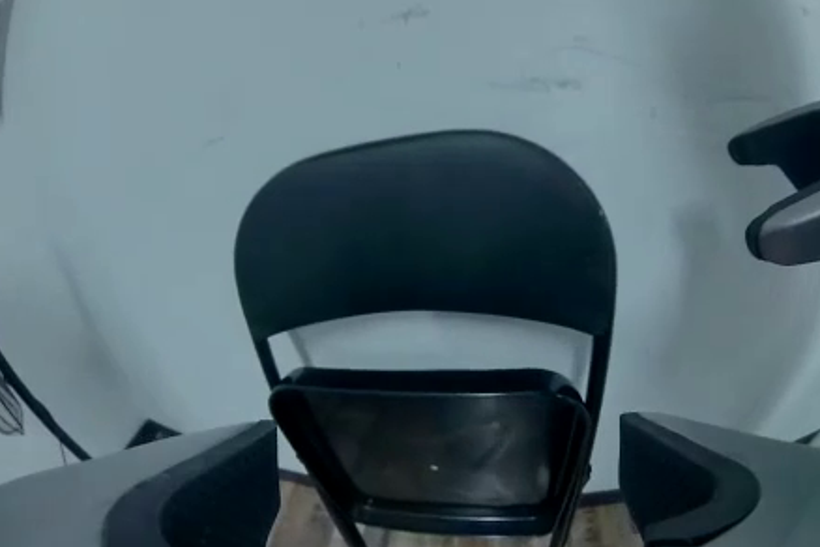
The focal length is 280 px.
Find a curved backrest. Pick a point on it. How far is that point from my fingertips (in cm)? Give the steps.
Where the fingertips would meet: at (466, 417), depth ≈ 11.0 cm
Curved backrest: at (463, 221), depth ≈ 26.4 cm
Ahead = object depth − fingertip depth = 26.4 − 11.0 = 15.4 cm
Right of the fingertips ≈ 0.8 cm
Down from the fingertips ≈ -11.5 cm
Straight-line distance = √(ahead² + right² + down²) = √(15.4² + 0.8² + (-11.5)²) = 19.2 cm
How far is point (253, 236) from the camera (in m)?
0.293
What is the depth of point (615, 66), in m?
0.209
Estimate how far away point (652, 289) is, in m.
0.323
